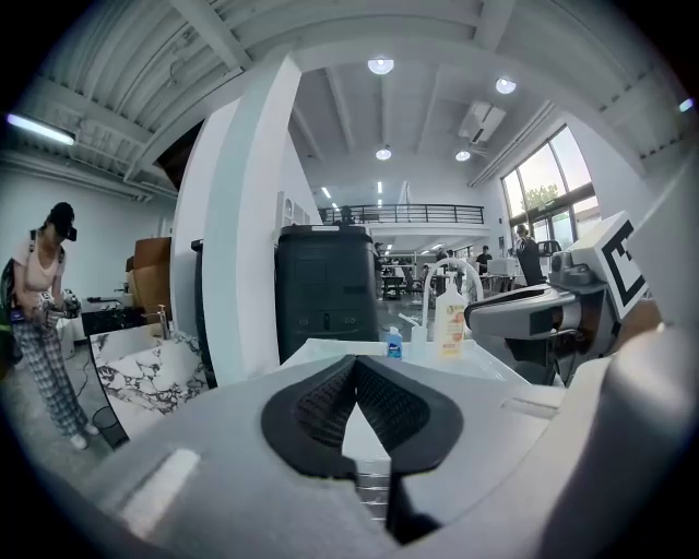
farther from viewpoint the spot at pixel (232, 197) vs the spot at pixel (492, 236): spot at pixel (492, 236)
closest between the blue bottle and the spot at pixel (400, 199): blue bottle
